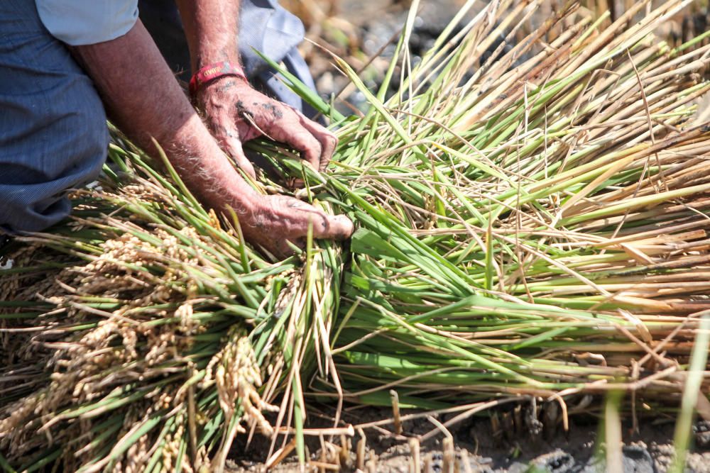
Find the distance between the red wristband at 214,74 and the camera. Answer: About 1.174 m from the camera.
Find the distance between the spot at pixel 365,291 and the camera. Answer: About 1.060 m from the camera.
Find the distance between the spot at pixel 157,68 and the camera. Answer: About 1.047 m from the camera.
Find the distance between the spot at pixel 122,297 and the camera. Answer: About 1.025 m from the camera.
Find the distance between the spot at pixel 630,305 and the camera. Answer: About 1.014 m from the camera.
